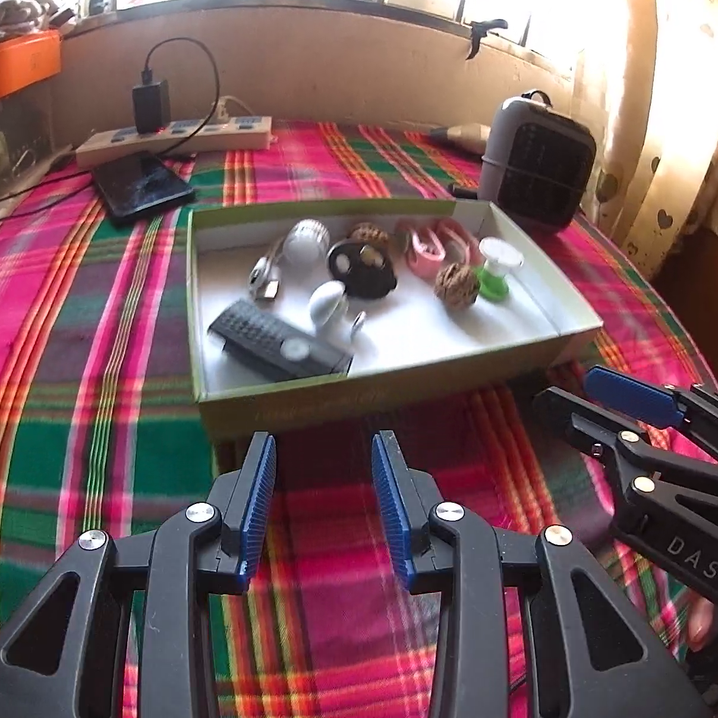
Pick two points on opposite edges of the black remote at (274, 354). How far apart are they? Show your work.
Physical size: about 2.7 cm
Endpoints: (264, 375), (290, 325)
Size in the image = sqrt((290 - 264)^2 + (375 - 325)^2) = 56 px
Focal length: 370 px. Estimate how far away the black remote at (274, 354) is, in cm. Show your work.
Depth = focal length * physical size / size in the image = 370 * 2.7 / 56 = 17.8 cm
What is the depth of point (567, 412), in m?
0.12
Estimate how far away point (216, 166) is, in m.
0.34
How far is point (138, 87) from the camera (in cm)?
31.2
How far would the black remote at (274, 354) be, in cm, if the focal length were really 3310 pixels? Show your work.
Depth = focal length * physical size / size in the image = 3310 * 2.7 / 56 = 159.6 cm
